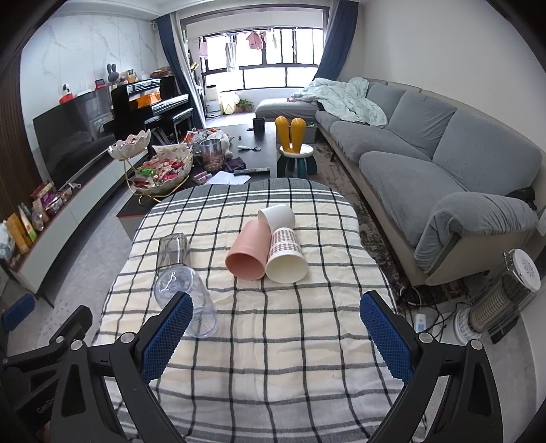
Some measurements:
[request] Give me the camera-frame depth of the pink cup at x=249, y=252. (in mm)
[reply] approximately 343 millimeters
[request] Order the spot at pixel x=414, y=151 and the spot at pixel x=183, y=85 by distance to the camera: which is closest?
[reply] the spot at pixel x=414, y=151
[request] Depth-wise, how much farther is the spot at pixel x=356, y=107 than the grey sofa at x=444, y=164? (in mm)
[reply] approximately 731 millimeters
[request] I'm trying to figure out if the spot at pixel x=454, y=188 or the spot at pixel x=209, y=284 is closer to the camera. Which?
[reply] the spot at pixel x=209, y=284
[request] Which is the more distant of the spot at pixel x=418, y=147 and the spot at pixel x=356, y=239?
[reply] the spot at pixel x=418, y=147
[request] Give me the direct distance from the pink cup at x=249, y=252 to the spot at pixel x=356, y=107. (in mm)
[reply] approximately 2046 millimeters
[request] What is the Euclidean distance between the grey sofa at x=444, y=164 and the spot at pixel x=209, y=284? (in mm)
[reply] approximately 1444 millimeters
